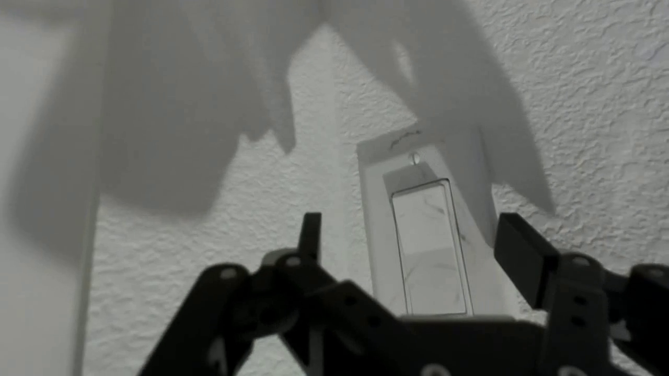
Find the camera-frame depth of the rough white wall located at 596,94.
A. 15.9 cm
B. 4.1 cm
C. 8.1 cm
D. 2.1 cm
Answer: A
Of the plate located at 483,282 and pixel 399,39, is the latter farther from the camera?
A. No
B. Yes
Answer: B
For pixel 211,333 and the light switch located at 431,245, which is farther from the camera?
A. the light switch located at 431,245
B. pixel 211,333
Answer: A
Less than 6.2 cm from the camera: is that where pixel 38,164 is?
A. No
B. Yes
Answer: A
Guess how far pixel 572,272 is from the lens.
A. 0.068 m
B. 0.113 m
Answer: B
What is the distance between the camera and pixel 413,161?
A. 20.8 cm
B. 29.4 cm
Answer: A
